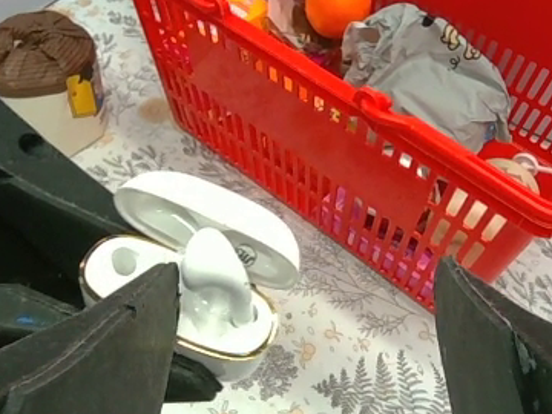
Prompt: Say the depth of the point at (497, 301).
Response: 11.1 cm

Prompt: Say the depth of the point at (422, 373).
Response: 53.7 cm

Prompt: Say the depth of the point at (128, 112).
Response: 71.2 cm

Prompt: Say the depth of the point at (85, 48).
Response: 60.7 cm

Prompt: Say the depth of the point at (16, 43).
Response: 59.9 cm

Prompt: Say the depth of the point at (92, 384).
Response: 9.3 cm

